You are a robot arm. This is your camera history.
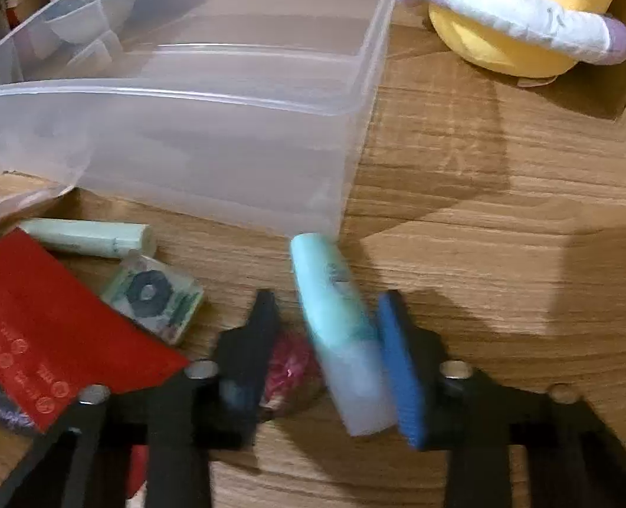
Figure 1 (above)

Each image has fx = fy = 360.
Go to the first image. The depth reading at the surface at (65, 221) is 14.7 cm.
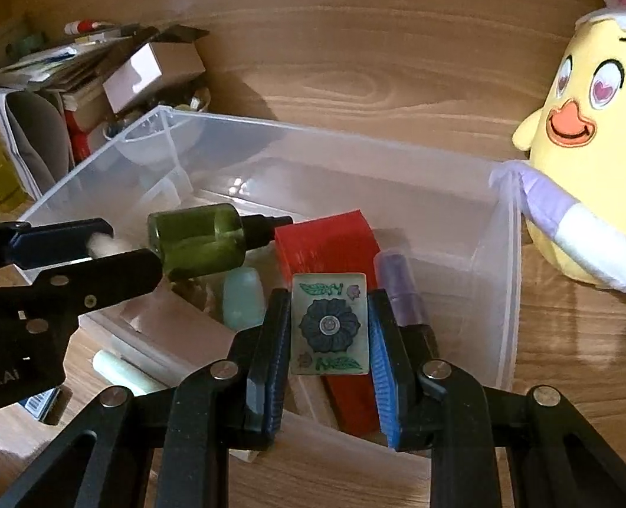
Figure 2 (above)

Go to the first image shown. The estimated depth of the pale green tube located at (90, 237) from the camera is 14.1 cm.
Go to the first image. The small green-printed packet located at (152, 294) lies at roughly 12.5 cm from the camera.
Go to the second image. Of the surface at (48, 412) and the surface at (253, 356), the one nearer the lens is the surface at (253, 356).
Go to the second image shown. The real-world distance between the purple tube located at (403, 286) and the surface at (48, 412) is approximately 22.1 cm.
